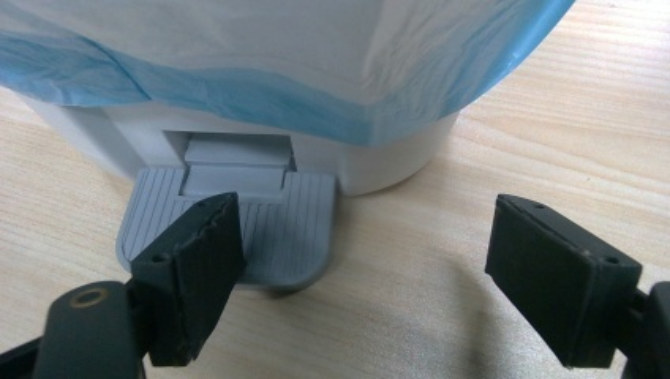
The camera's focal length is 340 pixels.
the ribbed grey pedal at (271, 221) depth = 114 mm
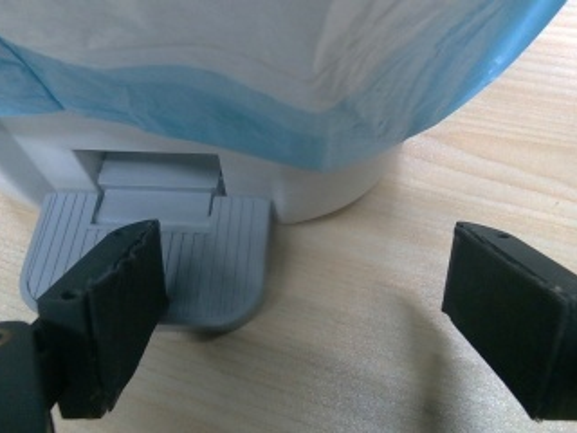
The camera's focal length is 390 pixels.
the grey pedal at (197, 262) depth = 99 mm
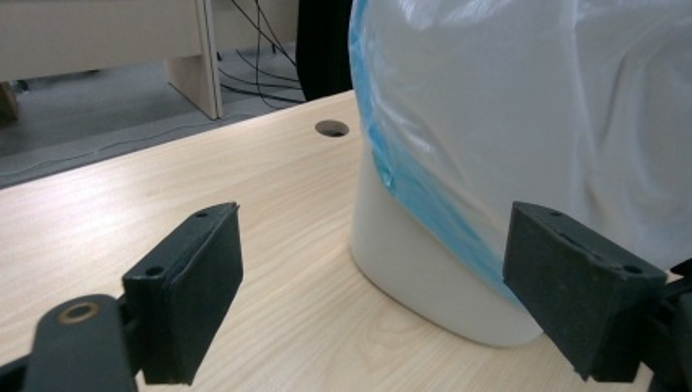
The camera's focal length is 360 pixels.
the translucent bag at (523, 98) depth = 145 mm
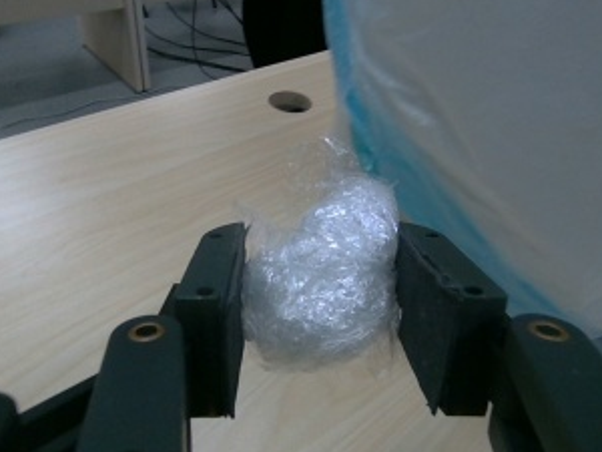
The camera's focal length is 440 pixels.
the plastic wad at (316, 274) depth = 106 mm
